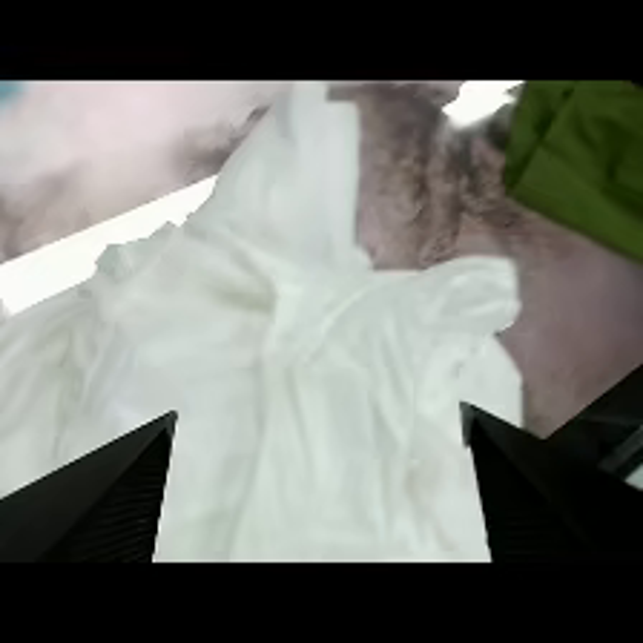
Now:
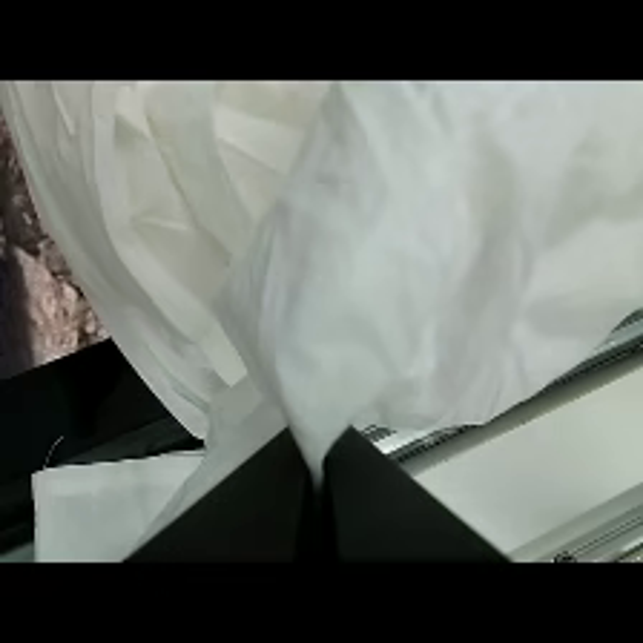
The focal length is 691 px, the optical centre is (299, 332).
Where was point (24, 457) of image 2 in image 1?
out of view
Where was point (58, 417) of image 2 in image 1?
out of view
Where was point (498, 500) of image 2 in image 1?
out of view
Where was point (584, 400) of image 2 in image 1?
out of view
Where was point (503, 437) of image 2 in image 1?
out of view
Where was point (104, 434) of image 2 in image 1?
out of view
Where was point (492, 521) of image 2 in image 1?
out of view
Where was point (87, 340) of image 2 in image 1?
out of view
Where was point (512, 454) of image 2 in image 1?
out of view
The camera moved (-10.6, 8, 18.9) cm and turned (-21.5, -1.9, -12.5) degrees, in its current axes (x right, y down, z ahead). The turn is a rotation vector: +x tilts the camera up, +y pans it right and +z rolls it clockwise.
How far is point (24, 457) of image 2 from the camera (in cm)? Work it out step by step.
Same point in image 1: out of view, so can't triangulate
Depth ≈ 27.0 cm
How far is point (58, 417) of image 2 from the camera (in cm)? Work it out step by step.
Same point in image 1: out of view, so can't triangulate
Depth ≈ 27.0 cm
